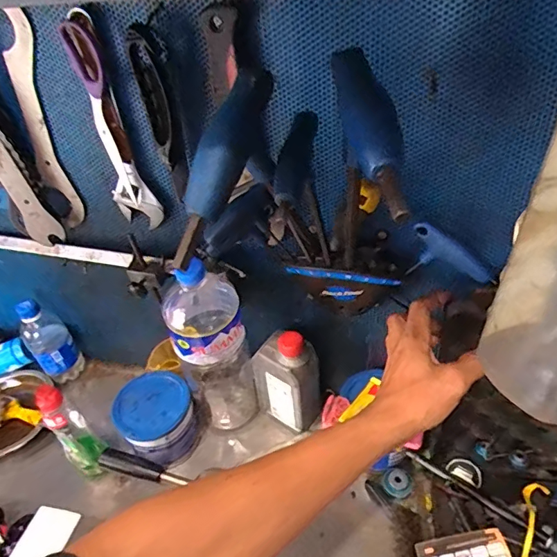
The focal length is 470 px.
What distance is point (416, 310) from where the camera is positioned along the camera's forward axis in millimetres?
474

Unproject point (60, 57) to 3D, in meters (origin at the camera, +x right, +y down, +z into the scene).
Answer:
(-0.224, -0.228, 0.487)

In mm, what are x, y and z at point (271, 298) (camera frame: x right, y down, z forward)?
(-9, 27, 623)

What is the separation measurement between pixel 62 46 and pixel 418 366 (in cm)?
47.0

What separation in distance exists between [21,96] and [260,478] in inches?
18.60

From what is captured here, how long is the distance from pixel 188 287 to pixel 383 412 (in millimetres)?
244

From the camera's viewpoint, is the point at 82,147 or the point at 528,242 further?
the point at 82,147

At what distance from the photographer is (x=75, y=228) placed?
0.628m

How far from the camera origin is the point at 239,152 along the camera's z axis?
1.007 feet

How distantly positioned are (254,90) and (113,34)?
23.0 cm

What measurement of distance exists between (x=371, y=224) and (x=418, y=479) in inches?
14.13

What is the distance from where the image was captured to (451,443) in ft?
1.917

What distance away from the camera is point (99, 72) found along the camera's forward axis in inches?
18.09

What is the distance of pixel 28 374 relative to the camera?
79.7cm

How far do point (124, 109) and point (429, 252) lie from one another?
0.352 metres

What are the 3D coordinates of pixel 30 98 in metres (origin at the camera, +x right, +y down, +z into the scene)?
(-0.274, -0.199, 0.524)

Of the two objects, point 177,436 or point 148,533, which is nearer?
point 148,533

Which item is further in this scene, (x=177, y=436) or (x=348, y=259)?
(x=177, y=436)

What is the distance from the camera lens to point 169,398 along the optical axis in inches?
25.57

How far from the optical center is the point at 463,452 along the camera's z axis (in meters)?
0.586

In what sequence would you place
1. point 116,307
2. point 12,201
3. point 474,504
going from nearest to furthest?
point 474,504 < point 12,201 < point 116,307

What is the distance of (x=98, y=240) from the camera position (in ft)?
2.062

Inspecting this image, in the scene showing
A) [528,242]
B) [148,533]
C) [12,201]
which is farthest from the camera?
[12,201]
